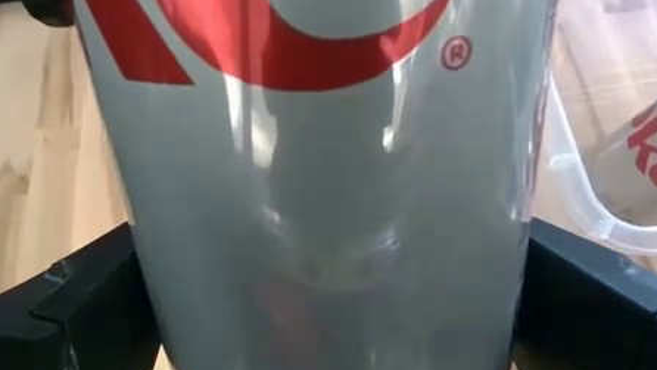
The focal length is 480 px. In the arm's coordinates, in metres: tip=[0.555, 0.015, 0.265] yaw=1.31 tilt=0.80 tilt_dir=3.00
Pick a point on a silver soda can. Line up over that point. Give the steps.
Silver soda can: pixel (308, 103)
Going straight down, the gripper lands at: (335, 228)
Gap right in the image ≈ -0.001 m
Gap up in the image ≈ -0.001 m
Image right, in the arm's axes = (cos(yaw), sin(yaw)) = (cos(1.31), sin(1.31)) = (0.258, 0.966)
Image up, in the arm's axes = (-sin(yaw), cos(yaw)) = (-0.966, 0.258)
Move = gap right × image right + gap up × image up = -0.001 × (0.258, 0.966) + (-0.001) × (-0.966, 0.258) = (0.001, -0.001) m
New position = tip + move = (0.555, 0.015) + (0.001, -0.001) = (0.556, 0.014) m
Distance to move = √(0.001² + (-0.001)²) = 0.001 m
Lined up before moving (within 0.02 m)? 0.001 < 0.02, so yes
